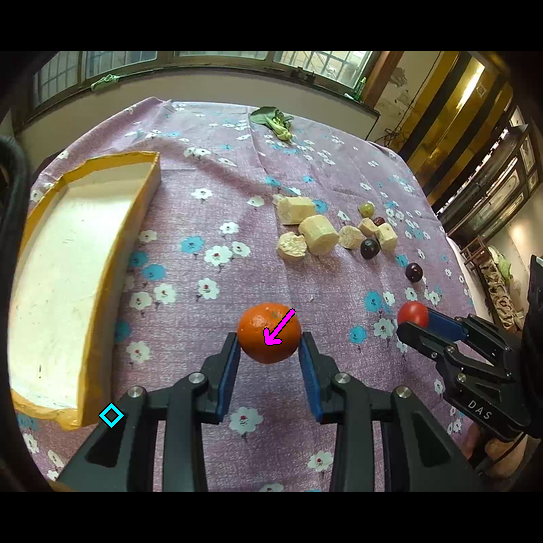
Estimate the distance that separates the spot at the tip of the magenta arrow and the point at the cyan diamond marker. 0.081 metres
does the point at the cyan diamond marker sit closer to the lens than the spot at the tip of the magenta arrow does yes
